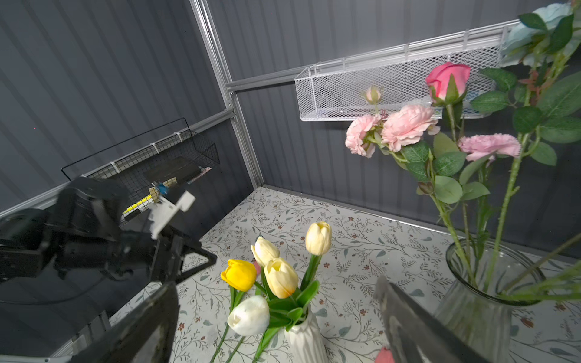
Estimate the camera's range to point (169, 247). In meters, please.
0.31 m
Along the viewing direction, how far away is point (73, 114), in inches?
21 in
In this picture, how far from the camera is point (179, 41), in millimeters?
716 mm
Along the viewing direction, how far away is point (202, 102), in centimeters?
80 cm
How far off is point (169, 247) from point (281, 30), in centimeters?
61 cm
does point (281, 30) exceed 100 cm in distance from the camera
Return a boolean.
false
